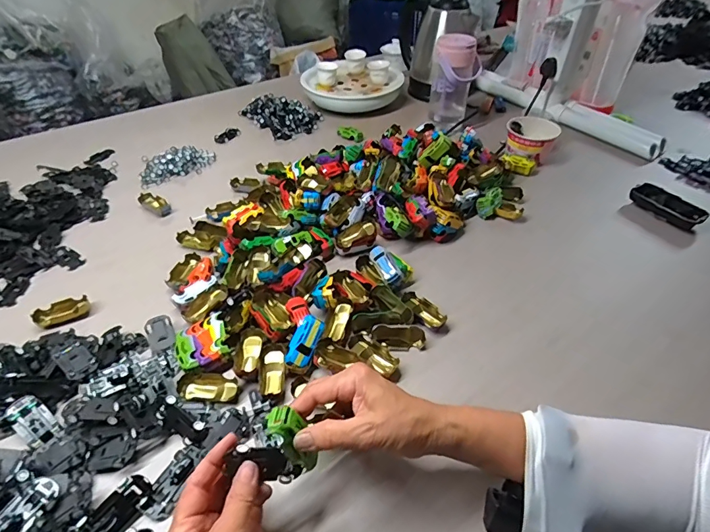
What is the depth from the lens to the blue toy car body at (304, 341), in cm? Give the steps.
Edge pixels: (313, 315), (293, 368)
True size across the view ≈ 6.6 cm
Size in pixels = sqrt((313 - 293)^2 + (368 - 315)^2) = 57 px
Focal length ≈ 420 px
Distance = focal length * true size / size in pixels = 420 * 6.6 / 57 = 48.6 cm
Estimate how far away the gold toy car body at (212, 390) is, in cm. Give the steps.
Edge pixels: (177, 385), (239, 390)
True size across the view ≈ 7.0 cm
Size in pixels = sqrt((239 - 177)^2 + (390 - 385)^2) = 62 px
Distance = focal length * true size / size in pixels = 420 * 7.0 / 62 = 47.4 cm
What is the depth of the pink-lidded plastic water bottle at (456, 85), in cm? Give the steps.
Edge pixels: (458, 33), (448, 129)
True size across the view ≈ 20.7 cm
Size in pixels = sqrt((458 - 448)^2 + (129 - 33)^2) = 97 px
Distance = focal length * true size / size in pixels = 420 * 20.7 / 97 = 89.6 cm
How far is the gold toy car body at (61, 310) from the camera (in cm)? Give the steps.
Edge pixels: (32, 322), (90, 302)
True size across the view ≈ 8.1 cm
Size in pixels = sqrt((90 - 32)^2 + (322 - 302)^2) = 61 px
Distance = focal length * true size / size in pixels = 420 * 8.1 / 61 = 55.8 cm
